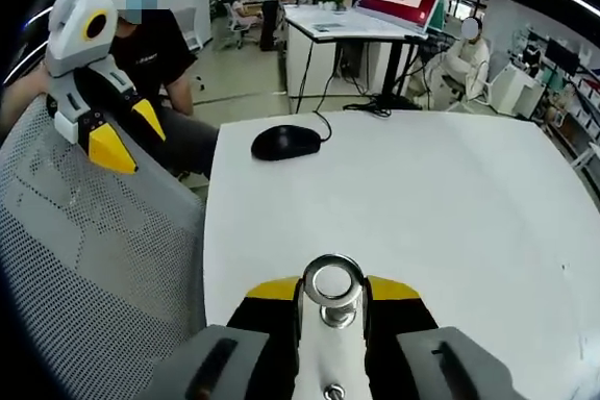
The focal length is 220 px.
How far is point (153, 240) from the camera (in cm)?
18.7
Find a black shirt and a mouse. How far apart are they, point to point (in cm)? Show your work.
Black shirt: at (160, 53), depth ≈ 50.5 cm
Mouse: at (285, 141), depth ≈ 33.6 cm
Offset in the image plane ≈ 63.5 cm
Depth offset = 50.5 − 33.6 = 16.9 cm
Total distance = √(offset in the image plane² + depth offset²) = √(63.5² + 16.9²) = 65.7 cm
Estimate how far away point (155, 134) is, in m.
0.157
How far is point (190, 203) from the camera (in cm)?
26.0
